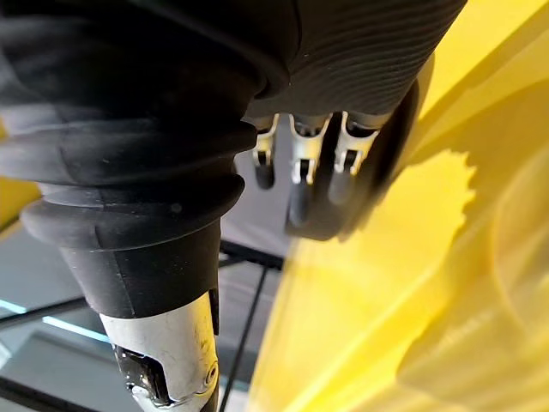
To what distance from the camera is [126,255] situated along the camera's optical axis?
0.224 ft

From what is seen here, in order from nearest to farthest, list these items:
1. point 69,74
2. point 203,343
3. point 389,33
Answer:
point 69,74 < point 389,33 < point 203,343

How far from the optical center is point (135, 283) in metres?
0.073

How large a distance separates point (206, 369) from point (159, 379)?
0.69 inches

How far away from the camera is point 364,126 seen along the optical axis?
0.124m

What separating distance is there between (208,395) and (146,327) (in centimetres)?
5.1

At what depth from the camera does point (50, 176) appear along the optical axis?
5.5 cm

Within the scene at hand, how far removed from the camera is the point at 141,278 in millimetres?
72

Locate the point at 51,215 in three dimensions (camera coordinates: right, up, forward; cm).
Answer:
(-5.1, 0.0, 6.1)

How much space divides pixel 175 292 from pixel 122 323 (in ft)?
0.067

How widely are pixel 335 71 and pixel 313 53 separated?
0.036ft

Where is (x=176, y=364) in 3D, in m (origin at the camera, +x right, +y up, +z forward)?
(-0.032, -0.052, 0.090)

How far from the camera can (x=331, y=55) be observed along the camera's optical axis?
0.227 feet

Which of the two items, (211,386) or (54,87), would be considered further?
(211,386)

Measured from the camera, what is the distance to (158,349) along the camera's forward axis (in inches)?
3.39

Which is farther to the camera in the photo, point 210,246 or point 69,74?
point 210,246

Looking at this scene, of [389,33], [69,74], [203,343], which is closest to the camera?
[69,74]

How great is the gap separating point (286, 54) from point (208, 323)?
9.0 centimetres

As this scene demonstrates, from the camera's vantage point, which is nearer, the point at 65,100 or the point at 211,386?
the point at 65,100

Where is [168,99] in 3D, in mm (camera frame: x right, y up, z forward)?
(-20, 23, 51)

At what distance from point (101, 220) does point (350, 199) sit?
0.542ft

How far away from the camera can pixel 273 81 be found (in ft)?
0.221

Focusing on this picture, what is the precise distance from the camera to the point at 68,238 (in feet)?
0.199
